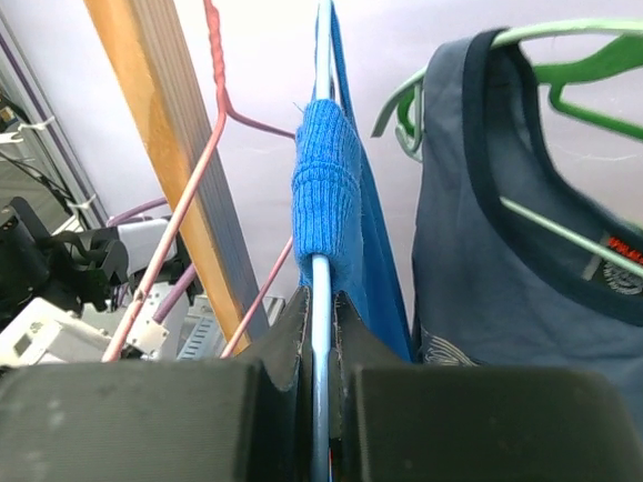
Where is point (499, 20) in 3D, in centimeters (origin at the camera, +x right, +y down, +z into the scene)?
(16.2, -20.1, 39.1)

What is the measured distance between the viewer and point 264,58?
487 mm

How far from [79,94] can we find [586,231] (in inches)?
24.30

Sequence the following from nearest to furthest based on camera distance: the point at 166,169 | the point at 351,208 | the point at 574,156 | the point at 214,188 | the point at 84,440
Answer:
the point at 84,440
the point at 351,208
the point at 166,169
the point at 214,188
the point at 574,156

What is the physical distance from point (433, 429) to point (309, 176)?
8.3cm

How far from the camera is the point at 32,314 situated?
9.36 inches

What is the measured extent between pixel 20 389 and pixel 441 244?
0.992 ft

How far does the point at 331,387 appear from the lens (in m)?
0.08

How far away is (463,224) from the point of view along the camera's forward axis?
0.30 metres

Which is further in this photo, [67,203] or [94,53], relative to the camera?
[67,203]

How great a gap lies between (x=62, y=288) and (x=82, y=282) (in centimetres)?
1.6

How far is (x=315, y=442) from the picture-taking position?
7.5 cm

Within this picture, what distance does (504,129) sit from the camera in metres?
0.27

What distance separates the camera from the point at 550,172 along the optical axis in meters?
0.26

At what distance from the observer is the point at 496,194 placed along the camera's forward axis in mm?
274

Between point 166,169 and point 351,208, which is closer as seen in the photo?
point 351,208

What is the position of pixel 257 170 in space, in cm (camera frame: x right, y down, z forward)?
(-8.7, -9.5, 59.0)

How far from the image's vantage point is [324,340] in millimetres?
91

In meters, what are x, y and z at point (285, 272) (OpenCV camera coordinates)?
(-0.057, 0.052, 0.710)

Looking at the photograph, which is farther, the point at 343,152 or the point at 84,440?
the point at 343,152

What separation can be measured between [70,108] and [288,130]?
0.32 metres

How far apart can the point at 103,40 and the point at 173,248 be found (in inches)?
17.99

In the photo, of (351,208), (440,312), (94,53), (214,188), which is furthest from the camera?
(94,53)
